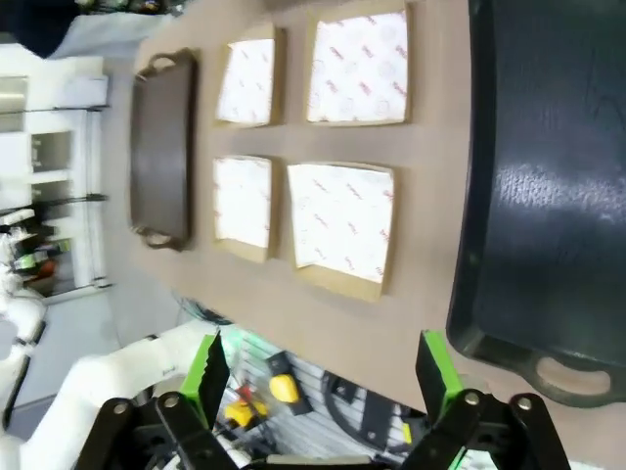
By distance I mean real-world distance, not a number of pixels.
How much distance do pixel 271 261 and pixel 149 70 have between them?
0.544m

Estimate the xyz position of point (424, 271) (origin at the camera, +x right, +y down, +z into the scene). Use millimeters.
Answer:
(118, 31, 368)

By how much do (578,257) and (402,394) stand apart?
26.5 cm

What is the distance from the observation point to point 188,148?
0.601m

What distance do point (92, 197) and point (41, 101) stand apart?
127.1 cm

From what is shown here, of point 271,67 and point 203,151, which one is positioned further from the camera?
point 203,151

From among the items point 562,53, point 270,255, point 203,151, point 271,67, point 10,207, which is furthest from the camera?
point 10,207

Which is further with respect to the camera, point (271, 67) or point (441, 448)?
point (271, 67)

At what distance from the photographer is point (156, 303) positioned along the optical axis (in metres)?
2.829

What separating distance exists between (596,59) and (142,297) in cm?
345.6

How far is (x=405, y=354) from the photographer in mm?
397

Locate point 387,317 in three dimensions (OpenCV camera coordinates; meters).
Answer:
(0.087, 0.088, 0.406)

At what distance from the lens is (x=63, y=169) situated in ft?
10.361

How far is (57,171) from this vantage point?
10.191ft

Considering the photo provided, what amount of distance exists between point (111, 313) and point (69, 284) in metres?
0.644

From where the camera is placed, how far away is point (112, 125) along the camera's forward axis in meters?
3.104

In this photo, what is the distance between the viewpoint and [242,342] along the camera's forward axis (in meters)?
0.834

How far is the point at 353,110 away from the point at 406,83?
0.071 metres

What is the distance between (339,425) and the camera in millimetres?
667

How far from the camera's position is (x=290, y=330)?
516 millimetres

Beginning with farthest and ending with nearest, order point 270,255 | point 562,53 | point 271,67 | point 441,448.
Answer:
point 270,255 → point 271,67 → point 562,53 → point 441,448

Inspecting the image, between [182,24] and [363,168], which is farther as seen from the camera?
[182,24]

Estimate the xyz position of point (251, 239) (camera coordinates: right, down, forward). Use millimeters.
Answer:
(-93, -5, 529)
